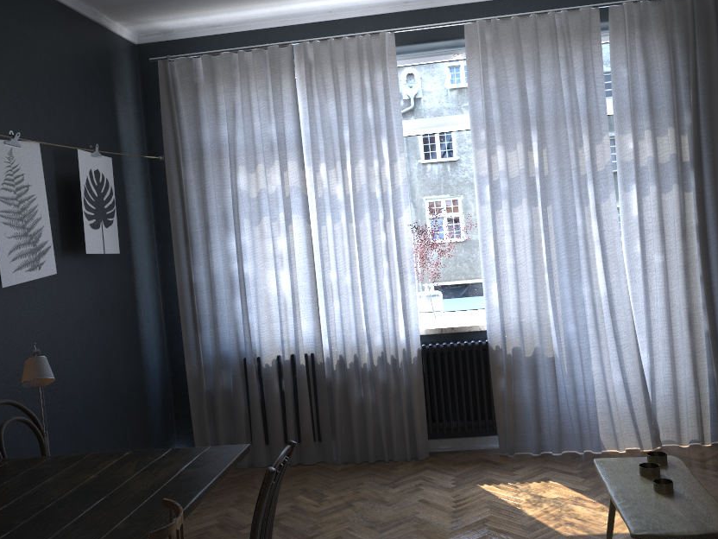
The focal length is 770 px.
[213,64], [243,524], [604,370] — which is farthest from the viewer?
[213,64]

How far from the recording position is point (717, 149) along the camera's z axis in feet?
15.2

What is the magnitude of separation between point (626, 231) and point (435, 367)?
1516 mm

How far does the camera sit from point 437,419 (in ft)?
16.4

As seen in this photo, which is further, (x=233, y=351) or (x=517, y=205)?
(x=233, y=351)

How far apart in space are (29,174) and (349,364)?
227cm

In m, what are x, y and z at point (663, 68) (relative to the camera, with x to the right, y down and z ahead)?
(1.88, -1.24, 4.69)

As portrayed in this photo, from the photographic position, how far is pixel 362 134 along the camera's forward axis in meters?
4.96

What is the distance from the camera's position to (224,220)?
5.12m

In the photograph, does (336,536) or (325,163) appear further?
(325,163)

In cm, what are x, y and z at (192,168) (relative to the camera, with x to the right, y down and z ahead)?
(-110, -67, 511)

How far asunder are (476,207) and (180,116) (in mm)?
2069

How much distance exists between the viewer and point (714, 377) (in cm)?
473

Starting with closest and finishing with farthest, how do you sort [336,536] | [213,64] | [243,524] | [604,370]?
[336,536] < [243,524] < [604,370] < [213,64]

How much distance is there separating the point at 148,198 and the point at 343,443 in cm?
214

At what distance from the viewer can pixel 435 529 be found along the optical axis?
12.5ft

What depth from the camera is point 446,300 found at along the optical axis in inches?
210

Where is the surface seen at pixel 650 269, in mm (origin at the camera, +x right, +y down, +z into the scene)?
(1808, -3, 4712)

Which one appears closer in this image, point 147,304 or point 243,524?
point 243,524

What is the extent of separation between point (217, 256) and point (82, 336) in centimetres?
116

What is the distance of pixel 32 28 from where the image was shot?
13.2ft

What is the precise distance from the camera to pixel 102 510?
2.34 metres

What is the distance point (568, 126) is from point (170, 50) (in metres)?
2.73
